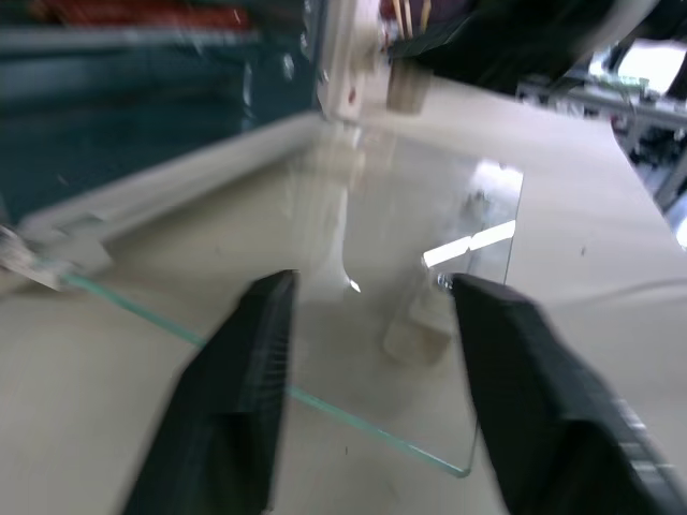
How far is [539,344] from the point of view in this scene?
0.07 meters

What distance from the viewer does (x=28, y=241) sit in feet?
0.49

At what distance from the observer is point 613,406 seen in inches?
2.52

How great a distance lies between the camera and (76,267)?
164mm

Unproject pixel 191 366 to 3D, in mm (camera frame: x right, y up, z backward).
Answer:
(-25, -17, -68)

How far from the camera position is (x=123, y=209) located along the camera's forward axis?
183 mm

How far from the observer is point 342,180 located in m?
0.31

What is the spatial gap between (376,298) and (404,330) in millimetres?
23

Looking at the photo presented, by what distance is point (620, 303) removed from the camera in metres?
0.24

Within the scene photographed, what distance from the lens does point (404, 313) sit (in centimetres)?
19.5

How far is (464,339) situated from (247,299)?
0.05m

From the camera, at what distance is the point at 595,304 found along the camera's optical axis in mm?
237

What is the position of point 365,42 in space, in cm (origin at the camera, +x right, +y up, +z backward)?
(1.8, 18.1, -35.1)

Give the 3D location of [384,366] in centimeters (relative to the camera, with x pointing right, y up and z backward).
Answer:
(1.6, -4.2, -16.6)

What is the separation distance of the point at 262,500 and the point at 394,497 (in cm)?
5.4
